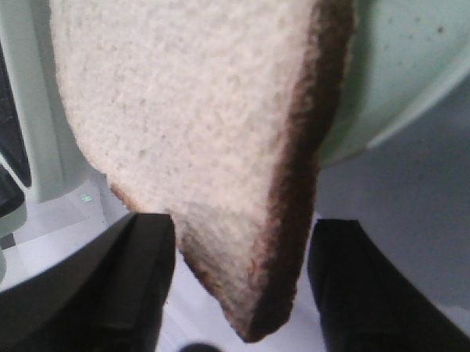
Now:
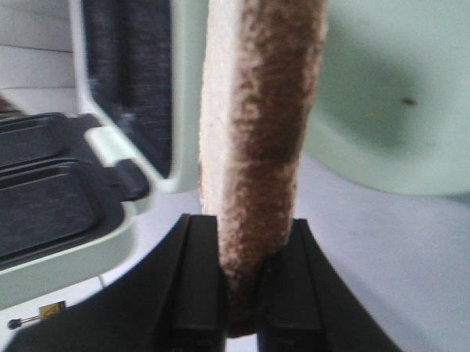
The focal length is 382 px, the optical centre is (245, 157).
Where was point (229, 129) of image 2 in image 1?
moved
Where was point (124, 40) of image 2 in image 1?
out of view
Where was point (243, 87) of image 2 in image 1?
moved
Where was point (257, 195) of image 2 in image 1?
moved
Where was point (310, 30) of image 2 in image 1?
on the gripper
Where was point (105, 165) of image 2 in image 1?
out of view
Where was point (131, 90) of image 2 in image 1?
out of view
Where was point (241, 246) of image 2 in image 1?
moved
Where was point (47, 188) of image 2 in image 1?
out of view
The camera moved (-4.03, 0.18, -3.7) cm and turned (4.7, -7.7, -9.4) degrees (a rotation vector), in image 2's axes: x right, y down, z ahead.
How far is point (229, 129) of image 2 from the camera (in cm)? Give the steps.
Match in image 1: it moved, so can't triangulate
Depth ≈ 7.4 cm
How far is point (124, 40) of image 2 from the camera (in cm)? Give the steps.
Match in image 1: out of view, so can't triangulate
Depth ≈ 31.6 cm
